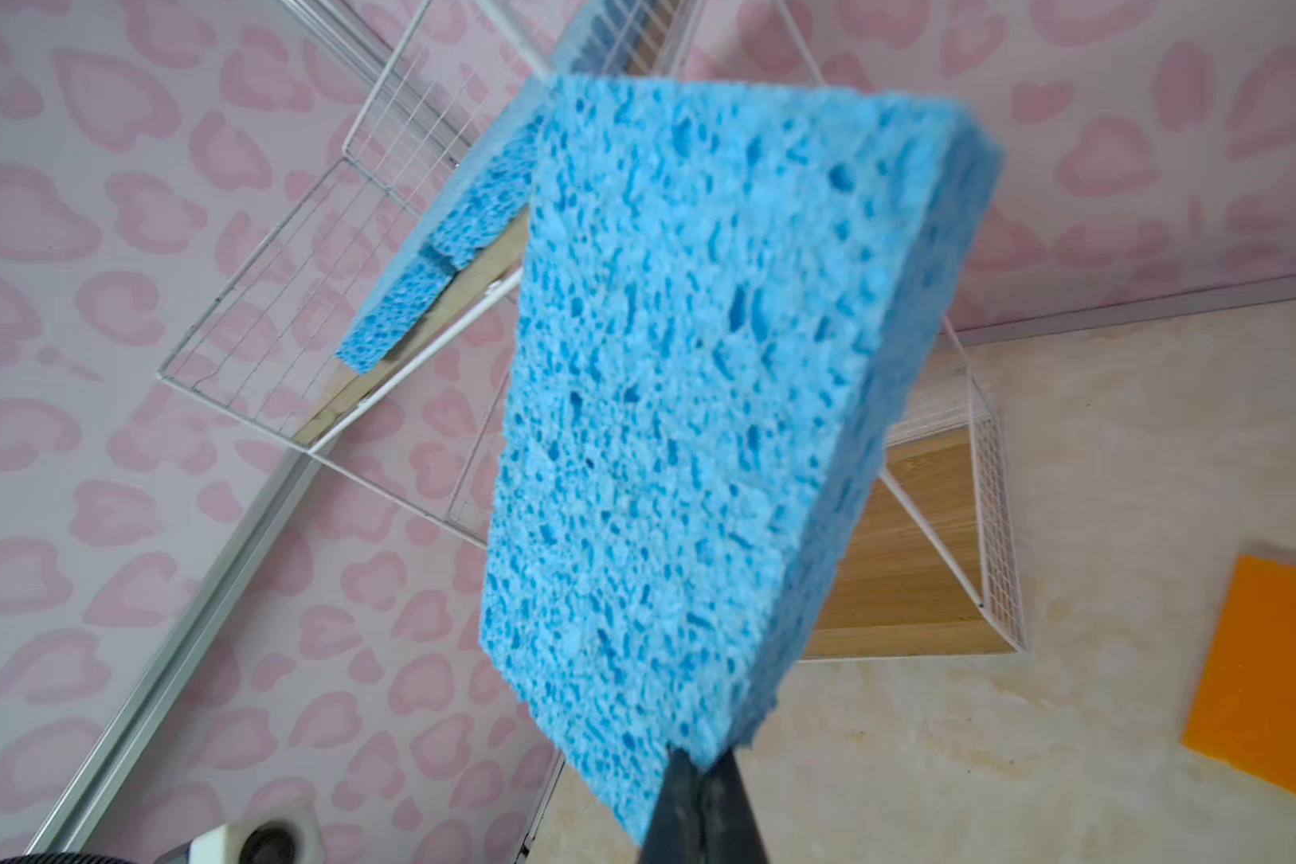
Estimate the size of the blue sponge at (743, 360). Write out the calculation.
Physical span ≈ 9.0 cm
Edges: (693, 758), (778, 87)
Span in pixels = √((778 - 693)² + (758 - 87)²) = 676 px
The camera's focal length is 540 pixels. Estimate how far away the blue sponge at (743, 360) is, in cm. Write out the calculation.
Depth = focal length × physical span / span in pixels = 540 × 9.0 / 676 = 7.2 cm
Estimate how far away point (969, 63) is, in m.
0.37
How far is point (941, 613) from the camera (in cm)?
42.6
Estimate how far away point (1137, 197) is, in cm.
40.1
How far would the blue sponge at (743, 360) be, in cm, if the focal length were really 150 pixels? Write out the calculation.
Depth = focal length × physical span / span in pixels = 150 × 9.0 / 676 = 2.0 cm
